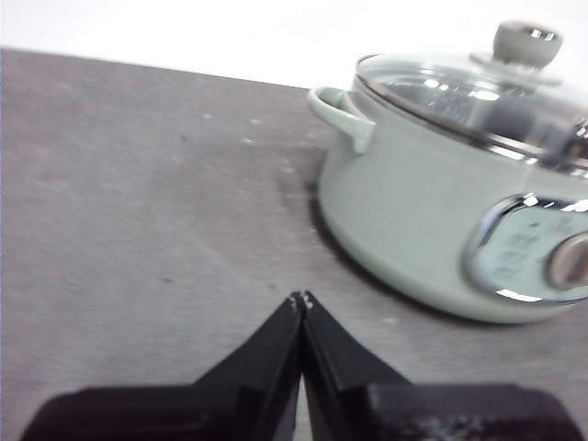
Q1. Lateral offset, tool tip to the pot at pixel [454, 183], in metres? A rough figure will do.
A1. 0.09 metres to the right

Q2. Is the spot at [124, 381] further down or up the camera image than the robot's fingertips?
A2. down

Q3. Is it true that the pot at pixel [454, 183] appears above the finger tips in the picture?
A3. yes

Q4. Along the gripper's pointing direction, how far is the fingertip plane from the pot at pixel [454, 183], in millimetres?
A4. about 135 millimetres

